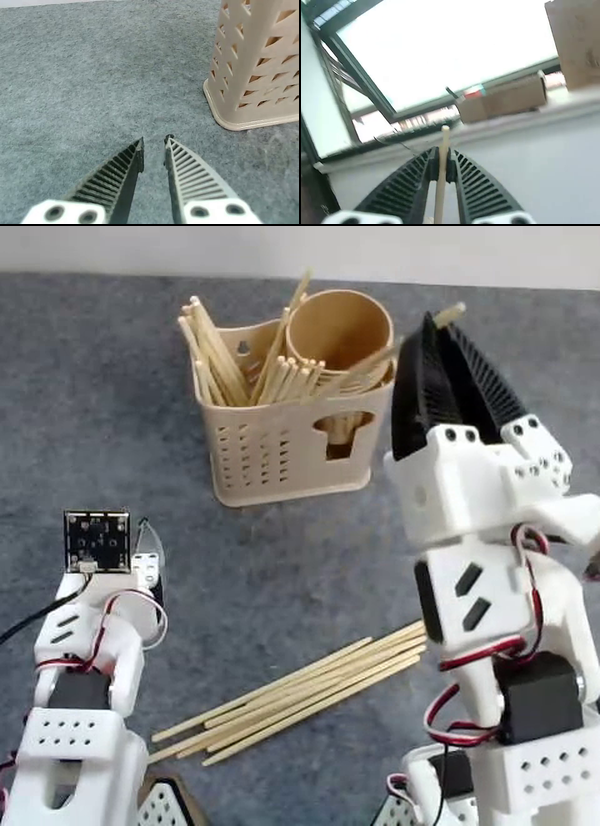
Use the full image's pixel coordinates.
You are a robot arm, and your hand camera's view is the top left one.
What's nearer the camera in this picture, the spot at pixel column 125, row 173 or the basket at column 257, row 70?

The spot at pixel column 125, row 173.

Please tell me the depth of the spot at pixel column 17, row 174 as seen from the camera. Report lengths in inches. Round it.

7 in.

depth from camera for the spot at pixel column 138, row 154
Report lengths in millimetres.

123 mm.

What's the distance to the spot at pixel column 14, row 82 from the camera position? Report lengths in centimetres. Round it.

26 cm.

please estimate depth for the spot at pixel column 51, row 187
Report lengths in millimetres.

179 mm.

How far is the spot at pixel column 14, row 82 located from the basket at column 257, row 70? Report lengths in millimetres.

271 mm.

